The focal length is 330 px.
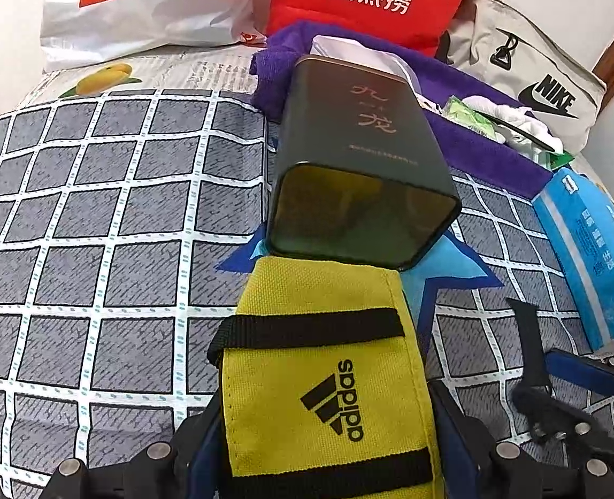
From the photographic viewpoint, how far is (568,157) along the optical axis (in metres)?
0.29

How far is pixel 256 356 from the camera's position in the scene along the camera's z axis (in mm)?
95

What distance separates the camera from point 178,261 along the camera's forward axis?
148mm

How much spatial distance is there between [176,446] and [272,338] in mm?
44

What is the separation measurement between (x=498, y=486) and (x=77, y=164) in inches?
10.02

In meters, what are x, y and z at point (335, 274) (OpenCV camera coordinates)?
(0.010, 0.009, 0.113)

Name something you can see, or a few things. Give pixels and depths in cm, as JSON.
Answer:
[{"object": "yellow pouch", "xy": [333, 411], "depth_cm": 8.9}, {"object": "bed", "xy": [71, 251], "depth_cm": 14.0}]

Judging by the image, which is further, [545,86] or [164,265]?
[545,86]

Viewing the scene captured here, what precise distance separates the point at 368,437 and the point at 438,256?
0.430 feet

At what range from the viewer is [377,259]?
0.556ft

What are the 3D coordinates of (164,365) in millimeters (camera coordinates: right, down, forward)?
(-59, 45, 118)

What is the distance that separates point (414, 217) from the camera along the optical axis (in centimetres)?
14.1

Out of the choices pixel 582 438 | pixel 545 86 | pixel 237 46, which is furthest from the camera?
pixel 545 86

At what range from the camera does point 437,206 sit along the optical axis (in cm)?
13.4

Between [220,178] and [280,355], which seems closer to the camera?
[280,355]

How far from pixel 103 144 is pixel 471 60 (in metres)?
0.46

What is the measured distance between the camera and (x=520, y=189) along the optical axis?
0.26 meters

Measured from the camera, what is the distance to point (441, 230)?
0.15m
